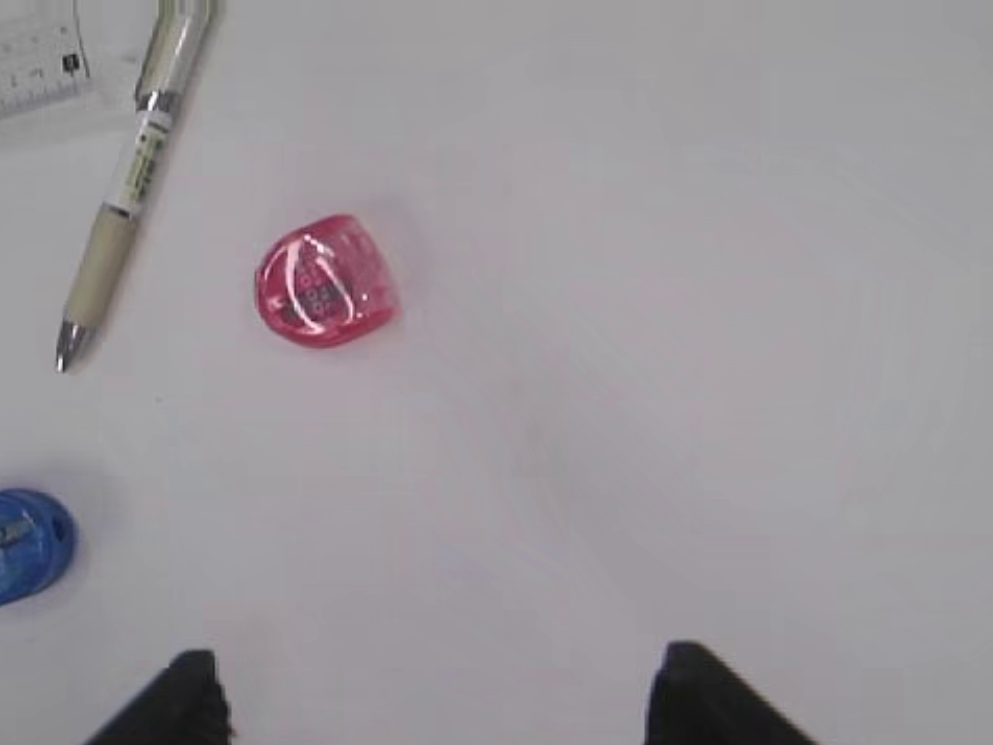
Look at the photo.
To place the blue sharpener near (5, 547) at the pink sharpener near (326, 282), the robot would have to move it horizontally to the right in the image.
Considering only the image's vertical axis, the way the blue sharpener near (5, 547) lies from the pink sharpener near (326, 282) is down.
